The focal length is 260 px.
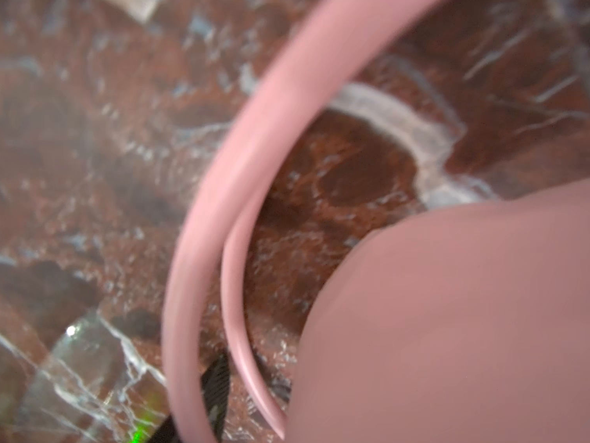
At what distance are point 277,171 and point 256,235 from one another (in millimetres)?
18

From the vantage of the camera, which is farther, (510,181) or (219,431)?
(219,431)

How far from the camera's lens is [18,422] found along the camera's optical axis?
4.94 inches

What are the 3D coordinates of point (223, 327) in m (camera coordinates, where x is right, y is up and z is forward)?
(-0.023, -0.033, 0.088)

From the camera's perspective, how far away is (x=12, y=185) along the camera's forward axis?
2.65 inches

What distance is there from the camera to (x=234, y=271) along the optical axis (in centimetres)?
7.4

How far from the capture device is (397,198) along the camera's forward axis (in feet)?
0.207

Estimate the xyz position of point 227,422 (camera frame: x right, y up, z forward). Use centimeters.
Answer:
(-3.0, -8.3, 11.7)

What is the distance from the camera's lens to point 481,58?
4.9 cm

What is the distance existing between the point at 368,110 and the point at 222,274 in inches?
2.16

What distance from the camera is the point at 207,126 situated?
5.8cm

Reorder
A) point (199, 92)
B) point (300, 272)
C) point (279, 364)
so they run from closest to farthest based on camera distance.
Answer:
point (199, 92) < point (300, 272) < point (279, 364)

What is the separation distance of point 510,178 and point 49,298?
0.438 feet

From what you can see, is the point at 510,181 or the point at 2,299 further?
the point at 2,299

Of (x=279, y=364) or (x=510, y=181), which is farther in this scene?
(x=279, y=364)

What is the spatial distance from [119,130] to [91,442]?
0.502ft

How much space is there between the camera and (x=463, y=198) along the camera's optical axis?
0.204ft

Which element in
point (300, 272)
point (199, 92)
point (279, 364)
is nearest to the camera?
point (199, 92)

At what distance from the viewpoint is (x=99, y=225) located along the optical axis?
7.1 centimetres

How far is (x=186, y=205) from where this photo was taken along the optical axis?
67 mm

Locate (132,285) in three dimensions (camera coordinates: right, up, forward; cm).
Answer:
(-4.9, -1.8, 8.1)

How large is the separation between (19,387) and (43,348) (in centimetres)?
3.2

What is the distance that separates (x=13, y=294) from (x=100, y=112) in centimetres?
6.9
